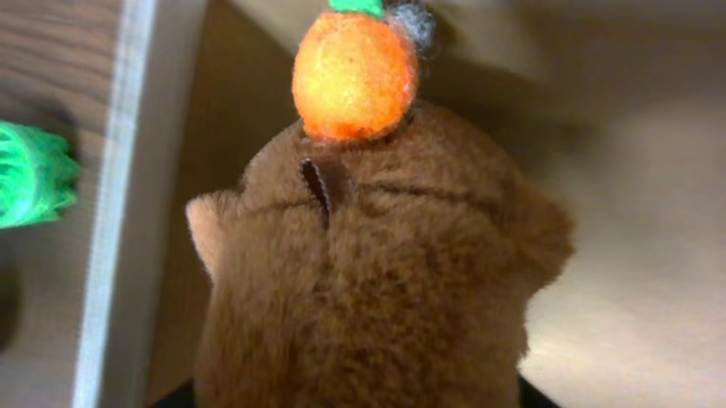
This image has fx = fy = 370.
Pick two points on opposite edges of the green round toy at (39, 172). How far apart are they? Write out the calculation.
Actual size ~ 4.7 cm
Endpoints: (39, 129), (39, 222)
Size in pixels = 222 - 129 = 93 px
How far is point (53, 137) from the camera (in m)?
0.19
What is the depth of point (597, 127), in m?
0.14
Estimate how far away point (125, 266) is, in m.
0.19
